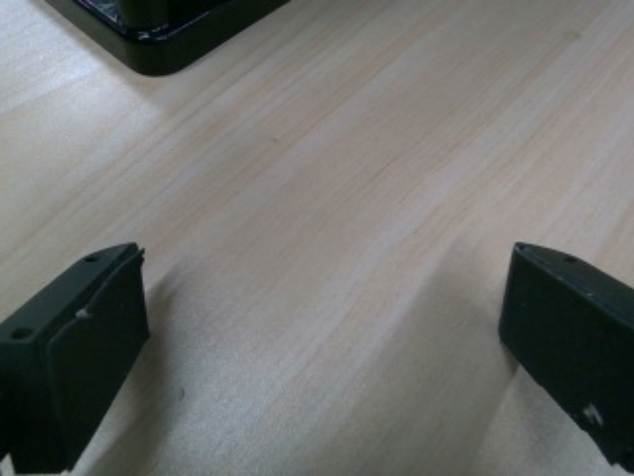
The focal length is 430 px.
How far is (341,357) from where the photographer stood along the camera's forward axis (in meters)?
0.101

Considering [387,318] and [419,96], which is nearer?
[387,318]

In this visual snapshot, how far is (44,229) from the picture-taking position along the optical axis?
0.359 ft

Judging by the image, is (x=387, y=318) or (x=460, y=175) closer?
(x=387, y=318)

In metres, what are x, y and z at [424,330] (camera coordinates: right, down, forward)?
(0.026, 0.022, 0.106)

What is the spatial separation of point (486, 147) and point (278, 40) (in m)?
0.079

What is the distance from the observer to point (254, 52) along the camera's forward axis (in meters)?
0.146

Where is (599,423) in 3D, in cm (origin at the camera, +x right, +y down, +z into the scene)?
(4.2, 2.8, 6.7)

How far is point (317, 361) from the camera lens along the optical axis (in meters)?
0.100

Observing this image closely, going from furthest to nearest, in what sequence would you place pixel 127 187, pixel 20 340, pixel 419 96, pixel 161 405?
1. pixel 419 96
2. pixel 127 187
3. pixel 161 405
4. pixel 20 340

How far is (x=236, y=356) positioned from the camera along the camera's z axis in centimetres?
9.9

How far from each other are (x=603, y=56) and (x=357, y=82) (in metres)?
0.088

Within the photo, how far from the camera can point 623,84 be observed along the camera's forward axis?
15.2cm

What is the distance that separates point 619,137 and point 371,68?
0.079 metres

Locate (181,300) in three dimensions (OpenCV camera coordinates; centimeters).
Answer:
(-3.4, 1.5, 10.4)

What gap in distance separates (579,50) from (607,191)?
6.1 centimetres

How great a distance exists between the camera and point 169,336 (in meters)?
0.100

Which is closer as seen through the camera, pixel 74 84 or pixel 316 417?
pixel 316 417

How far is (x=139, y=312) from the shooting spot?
8.6cm

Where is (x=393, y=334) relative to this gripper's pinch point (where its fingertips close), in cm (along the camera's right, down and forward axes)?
(1.8, 1.5, -0.9)

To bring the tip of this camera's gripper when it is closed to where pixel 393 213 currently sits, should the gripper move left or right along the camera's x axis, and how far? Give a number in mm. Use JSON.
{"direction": "right", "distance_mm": 21}

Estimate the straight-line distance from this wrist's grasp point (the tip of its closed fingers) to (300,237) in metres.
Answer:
0.009

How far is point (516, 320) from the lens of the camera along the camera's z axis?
8.8 cm

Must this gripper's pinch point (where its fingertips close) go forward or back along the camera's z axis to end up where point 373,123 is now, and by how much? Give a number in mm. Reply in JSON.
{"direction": "forward", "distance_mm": 21}

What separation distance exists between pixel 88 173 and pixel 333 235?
7.2cm

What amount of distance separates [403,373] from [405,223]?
0.040 m

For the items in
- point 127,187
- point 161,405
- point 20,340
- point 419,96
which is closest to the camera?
point 20,340
